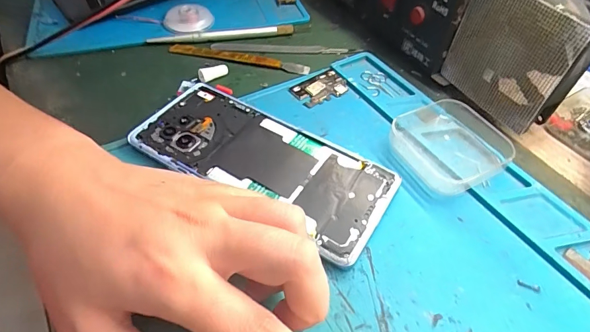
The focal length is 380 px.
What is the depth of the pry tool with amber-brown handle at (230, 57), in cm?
32.2
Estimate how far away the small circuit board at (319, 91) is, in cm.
29.6
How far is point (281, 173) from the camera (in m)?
0.235
